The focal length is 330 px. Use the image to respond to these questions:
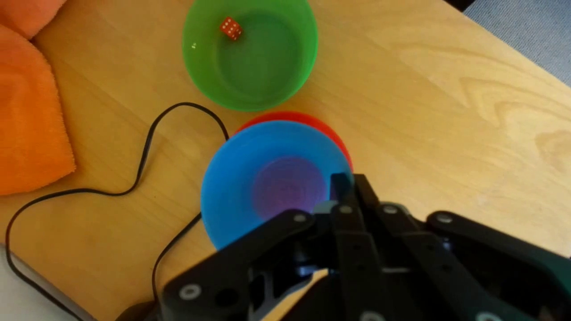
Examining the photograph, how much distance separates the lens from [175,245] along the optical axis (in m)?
0.356

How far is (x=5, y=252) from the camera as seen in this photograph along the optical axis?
370 millimetres

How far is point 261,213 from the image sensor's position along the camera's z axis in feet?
0.645

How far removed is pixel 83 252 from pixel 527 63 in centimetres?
49.5

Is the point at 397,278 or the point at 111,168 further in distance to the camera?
the point at 111,168

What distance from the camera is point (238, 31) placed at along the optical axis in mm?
318

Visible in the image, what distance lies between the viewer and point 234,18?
320 millimetres

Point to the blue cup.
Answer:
(236, 170)

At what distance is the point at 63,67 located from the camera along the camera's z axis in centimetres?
35.5

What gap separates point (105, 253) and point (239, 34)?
11.09 inches

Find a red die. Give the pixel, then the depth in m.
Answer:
[231,29], 0.311 m

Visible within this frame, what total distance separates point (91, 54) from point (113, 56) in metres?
0.026

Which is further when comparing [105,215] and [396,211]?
[105,215]

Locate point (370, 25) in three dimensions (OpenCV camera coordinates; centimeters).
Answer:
(8.0, -13.2, 31.5)

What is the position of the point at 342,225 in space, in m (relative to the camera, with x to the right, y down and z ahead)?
(0.019, 0.022, 0.113)

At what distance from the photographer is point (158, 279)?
0.362 meters

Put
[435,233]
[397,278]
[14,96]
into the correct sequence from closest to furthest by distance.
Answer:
[397,278] < [435,233] < [14,96]

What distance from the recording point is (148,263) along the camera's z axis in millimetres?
362

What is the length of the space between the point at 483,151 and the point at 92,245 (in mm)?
423
